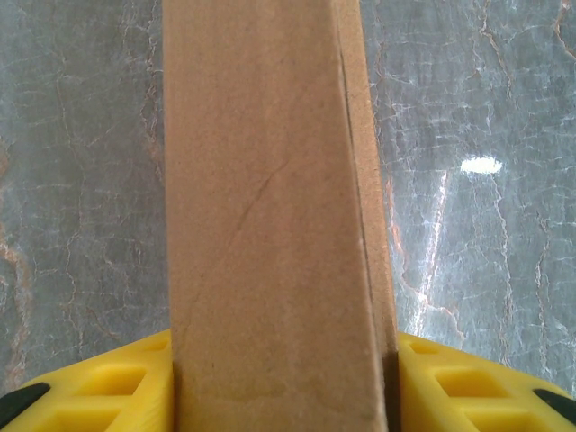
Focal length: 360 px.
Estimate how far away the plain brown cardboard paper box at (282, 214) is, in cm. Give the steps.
Real size ≈ 4.9 cm
Opposite edges: (168, 219), (383, 211)
Size in the image = √((383 − 168)² + (219 − 211)²) = 215 px
Distance from the camera = focal length × real size ÷ size in the image = 360 × 4.9 ÷ 215 = 8.2 cm
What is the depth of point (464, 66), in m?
0.281
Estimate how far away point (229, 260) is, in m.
0.076
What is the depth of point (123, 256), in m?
0.232
